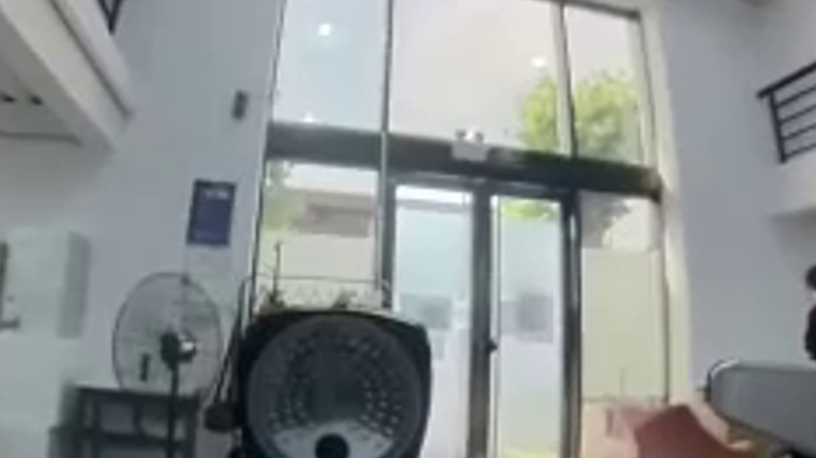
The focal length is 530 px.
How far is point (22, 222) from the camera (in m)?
3.30
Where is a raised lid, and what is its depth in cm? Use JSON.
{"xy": [330, 393], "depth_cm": 69.1}
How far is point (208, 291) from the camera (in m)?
3.43
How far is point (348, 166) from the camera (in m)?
4.07
